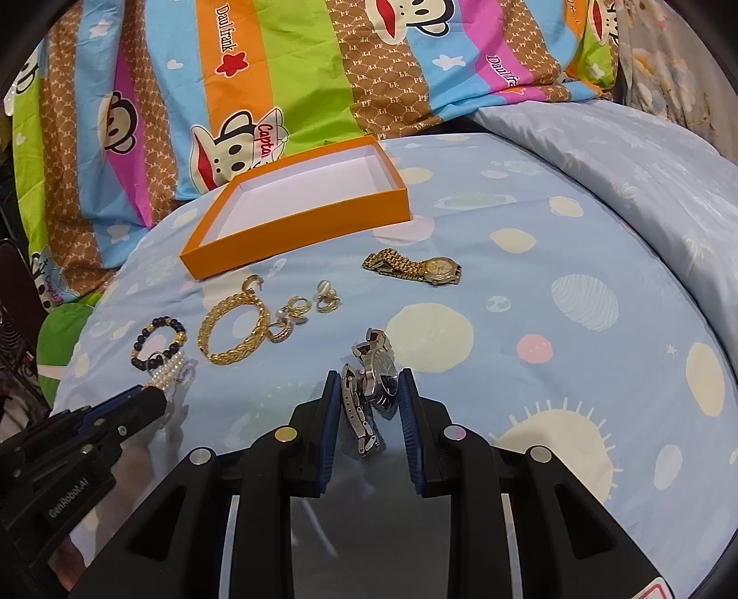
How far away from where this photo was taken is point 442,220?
215 millimetres

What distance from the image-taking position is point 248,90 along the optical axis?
15.27 inches

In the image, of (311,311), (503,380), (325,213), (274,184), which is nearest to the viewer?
(503,380)

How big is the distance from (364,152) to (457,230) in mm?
231

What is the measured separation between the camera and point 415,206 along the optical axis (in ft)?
0.787

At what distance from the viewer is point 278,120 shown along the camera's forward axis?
422 mm

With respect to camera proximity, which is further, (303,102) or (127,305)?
(303,102)

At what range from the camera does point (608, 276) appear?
0.144 m

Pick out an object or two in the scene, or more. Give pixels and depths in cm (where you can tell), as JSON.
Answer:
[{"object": "gold watch", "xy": [415, 265], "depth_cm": 18.4}, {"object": "silver watch", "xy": [378, 373], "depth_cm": 11.7}, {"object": "folded pale blue cover", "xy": [646, 175]}]

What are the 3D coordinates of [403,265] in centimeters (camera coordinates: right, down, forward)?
(2.1, -3.0, 18.5)

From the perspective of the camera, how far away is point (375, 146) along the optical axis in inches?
12.89

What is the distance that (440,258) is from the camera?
18.1cm

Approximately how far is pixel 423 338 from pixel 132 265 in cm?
43.6

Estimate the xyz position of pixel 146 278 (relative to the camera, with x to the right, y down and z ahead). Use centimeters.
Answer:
(-28.2, -4.0, 27.6)

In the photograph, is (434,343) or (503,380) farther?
(434,343)

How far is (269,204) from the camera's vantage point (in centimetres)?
31.1

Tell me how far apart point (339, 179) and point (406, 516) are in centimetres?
33.4

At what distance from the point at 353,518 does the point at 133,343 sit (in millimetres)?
250
